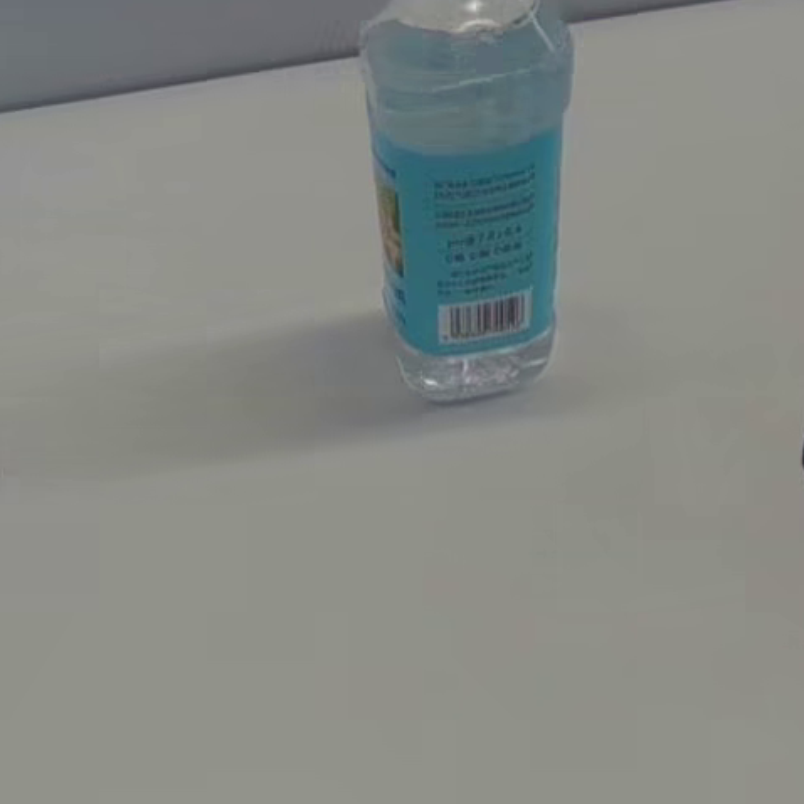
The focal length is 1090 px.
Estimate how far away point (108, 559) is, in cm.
36.3
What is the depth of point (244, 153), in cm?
50.1
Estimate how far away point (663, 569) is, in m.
0.34
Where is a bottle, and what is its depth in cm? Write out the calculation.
Position in the image: (468, 58)
Edges: (370, 130), (560, 130)
Size in the image = 560 - 370 = 190 px
Actual size: about 5.5 cm
Distance from the camera = focal length * actual size / size in the image = 1090 * 5.5 / 190 = 31.6 cm
